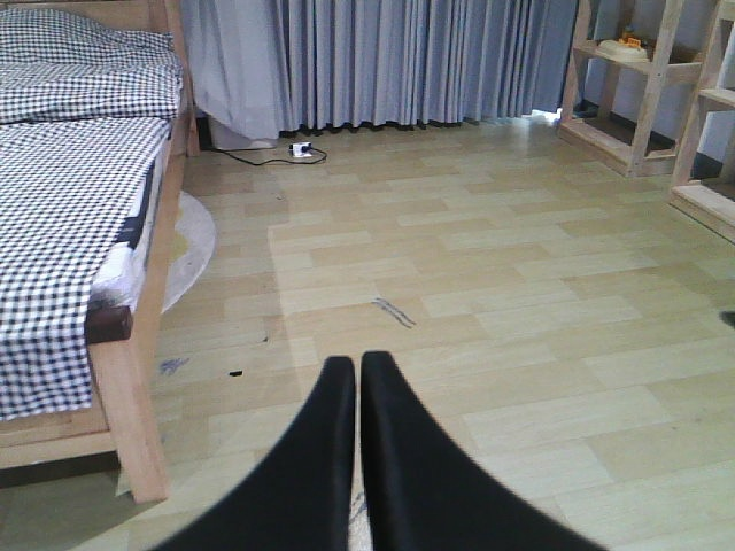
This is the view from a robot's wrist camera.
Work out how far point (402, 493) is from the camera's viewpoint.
The camera's distance to point (402, 493) comes out to 0.07 m.
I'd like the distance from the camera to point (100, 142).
Point (100, 142) sits 1.59 m from the camera.
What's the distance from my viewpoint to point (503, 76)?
From the lens, point (503, 76) is about 3.25 m away.
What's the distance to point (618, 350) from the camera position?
The depth at point (618, 350) is 1.58 m.
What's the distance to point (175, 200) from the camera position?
Point (175, 200) sits 1.80 m from the camera.
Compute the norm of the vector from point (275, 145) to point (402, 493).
The segment joining point (275, 145) and point (402, 493) has a length of 3.05 m.
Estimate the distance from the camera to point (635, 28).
Measured from the camera, point (635, 28) is 2.85 m away.
